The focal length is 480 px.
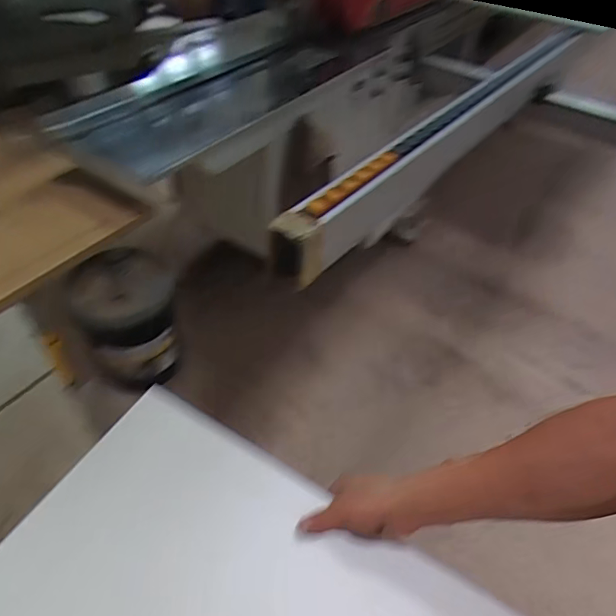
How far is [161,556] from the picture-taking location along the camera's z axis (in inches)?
21.08

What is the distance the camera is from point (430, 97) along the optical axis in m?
1.449

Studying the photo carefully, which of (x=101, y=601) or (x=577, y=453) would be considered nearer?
(x=577, y=453)

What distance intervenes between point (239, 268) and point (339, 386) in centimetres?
56.6

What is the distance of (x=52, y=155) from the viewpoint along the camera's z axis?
2.762 ft

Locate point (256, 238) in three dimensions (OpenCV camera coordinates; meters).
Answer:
(-0.149, -0.202, 1.374)

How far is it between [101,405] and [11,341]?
34.99 inches

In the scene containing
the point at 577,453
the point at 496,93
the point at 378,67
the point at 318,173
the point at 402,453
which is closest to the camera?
the point at 577,453

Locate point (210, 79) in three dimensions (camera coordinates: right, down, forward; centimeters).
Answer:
(-18.8, -43.8, 91.3)

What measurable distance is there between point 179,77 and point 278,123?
0.618 ft

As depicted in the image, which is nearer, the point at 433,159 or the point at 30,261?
the point at 30,261

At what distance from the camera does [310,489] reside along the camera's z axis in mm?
585

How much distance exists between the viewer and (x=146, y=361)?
1.505 meters

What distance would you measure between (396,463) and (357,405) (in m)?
0.273

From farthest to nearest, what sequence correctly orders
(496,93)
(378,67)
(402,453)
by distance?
(402,453) → (378,67) → (496,93)

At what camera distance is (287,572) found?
21.15 inches

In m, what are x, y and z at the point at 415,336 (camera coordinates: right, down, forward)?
(0.406, 0.108, 1.803)

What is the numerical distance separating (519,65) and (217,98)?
25.40 inches

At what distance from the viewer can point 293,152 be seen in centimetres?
106.2

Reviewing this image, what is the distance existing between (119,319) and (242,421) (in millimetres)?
538

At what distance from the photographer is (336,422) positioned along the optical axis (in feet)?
5.111

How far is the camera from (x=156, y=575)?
0.524 metres

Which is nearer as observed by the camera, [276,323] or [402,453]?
[402,453]
